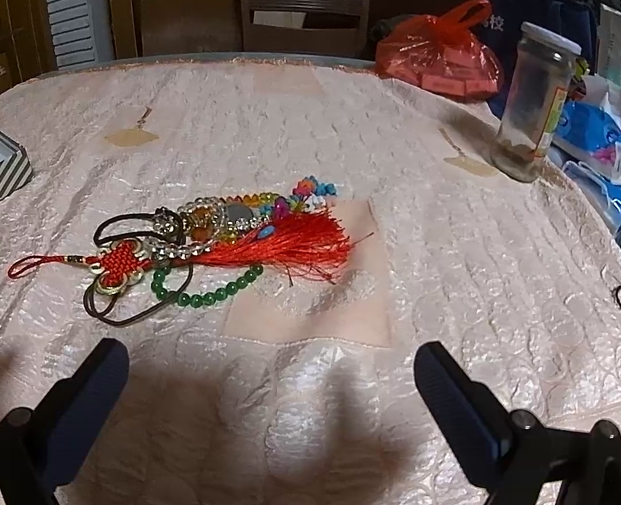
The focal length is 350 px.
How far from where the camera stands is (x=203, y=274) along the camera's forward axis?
21.4cm

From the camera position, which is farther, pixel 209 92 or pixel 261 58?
pixel 261 58

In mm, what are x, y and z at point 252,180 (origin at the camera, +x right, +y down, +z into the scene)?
(-49, -62, 293)

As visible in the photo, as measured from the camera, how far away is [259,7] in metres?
0.830

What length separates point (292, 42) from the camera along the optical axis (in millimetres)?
895

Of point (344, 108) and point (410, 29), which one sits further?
point (410, 29)

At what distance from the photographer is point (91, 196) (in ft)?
0.852

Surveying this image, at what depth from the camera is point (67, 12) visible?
2.637 ft

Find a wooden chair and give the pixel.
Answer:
[305,15]

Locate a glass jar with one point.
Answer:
(536, 104)

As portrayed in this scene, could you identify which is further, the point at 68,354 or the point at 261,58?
the point at 261,58

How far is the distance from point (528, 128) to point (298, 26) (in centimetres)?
104.1

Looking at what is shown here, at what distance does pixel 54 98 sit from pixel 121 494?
0.618 m

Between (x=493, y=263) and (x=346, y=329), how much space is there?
0.460 ft

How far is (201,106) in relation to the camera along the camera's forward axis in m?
0.410

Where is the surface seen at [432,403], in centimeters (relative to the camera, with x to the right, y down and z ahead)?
(3.9, 4.7, 9.8)

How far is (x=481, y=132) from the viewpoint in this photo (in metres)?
0.425

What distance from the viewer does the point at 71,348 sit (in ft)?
0.529

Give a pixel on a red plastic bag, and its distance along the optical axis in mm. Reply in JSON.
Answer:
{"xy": [439, 52], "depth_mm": 485}

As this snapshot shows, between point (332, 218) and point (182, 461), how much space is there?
7.50 inches
